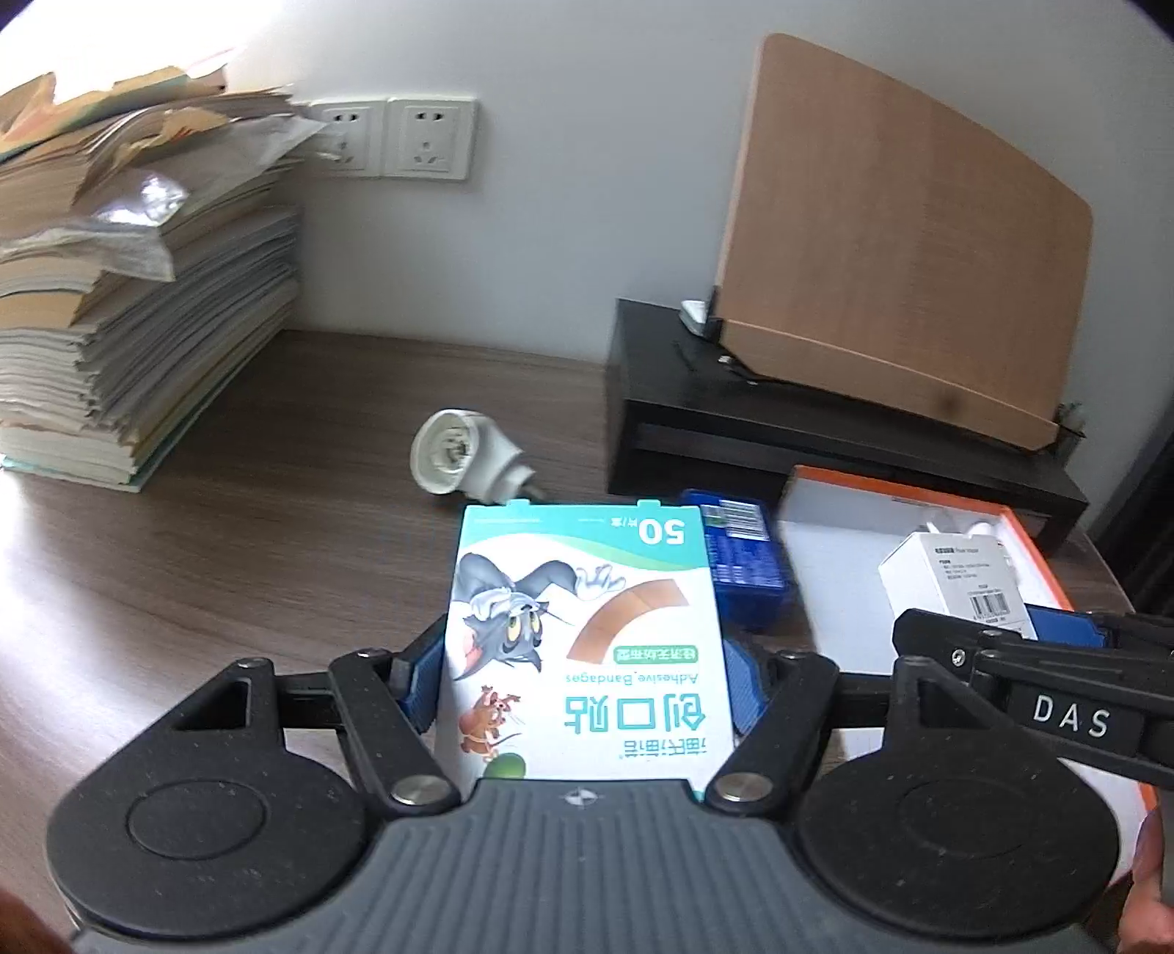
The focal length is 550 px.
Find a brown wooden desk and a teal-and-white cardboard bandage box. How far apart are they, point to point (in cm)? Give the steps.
Brown wooden desk: at (221, 558), depth ≈ 27.7 cm
Teal-and-white cardboard bandage box: at (587, 645), depth ≈ 12.4 cm
Difference in the image plane ≈ 22.0 cm
Depth difference = 27.7 − 12.4 = 15.3 cm
Distance = √(difference in the image plane² + depth difference²) = √(22.0² + 15.3²) = 26.8 cm
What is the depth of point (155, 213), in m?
0.181
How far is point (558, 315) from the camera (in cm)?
51.9
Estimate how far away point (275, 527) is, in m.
0.305
